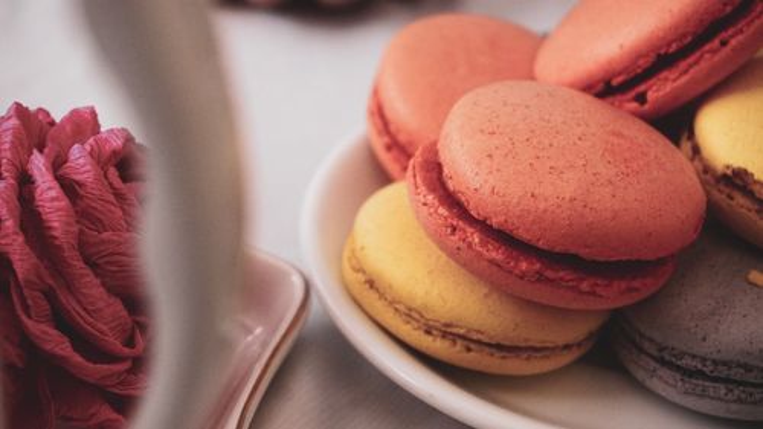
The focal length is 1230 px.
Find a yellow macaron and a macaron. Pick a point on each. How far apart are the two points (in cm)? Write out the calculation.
Yellow macaron: at (452, 298), depth ≈ 19.5 cm
Macaron: at (557, 197), depth ≈ 18.4 cm
Gap in the image plane ≈ 2.2 cm
Depth gap = 19.5 - 18.4 = 1.1 cm
Straight-line distance = √(gap in the image plane² + depth gap²) = √(2.2² + 1.1²) = 2.5 cm
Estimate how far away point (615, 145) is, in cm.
19.4
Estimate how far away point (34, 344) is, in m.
0.167
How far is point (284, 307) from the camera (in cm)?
20.7
